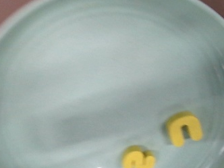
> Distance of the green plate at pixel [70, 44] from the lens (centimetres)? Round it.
18
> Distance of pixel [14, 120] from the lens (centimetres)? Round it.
19
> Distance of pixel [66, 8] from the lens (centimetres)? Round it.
16
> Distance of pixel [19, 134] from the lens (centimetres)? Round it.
19
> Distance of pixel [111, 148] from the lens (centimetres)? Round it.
21
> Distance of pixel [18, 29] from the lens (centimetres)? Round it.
16
